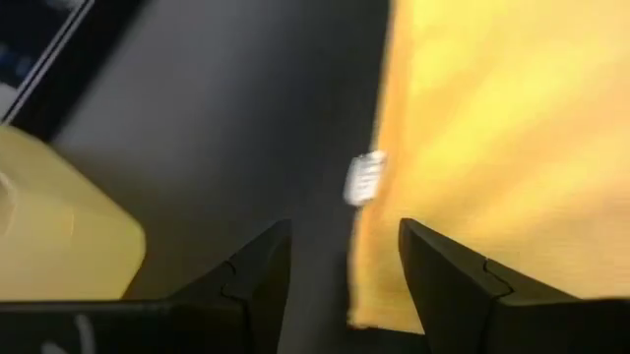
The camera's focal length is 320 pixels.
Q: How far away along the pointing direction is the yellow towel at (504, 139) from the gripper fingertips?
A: 2.1 centimetres in the pointing direction.
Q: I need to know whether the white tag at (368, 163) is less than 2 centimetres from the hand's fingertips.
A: nope
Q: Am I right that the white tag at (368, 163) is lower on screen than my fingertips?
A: Nope.
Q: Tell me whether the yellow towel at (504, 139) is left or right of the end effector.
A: Confirmed: right.
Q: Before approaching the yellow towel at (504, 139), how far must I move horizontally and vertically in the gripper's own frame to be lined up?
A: Move the gripper 6.0 centimetres right and 2.9 centimetres up.
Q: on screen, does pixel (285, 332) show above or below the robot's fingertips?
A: In the picture, pixel (285, 332) is below the robot's fingertips.
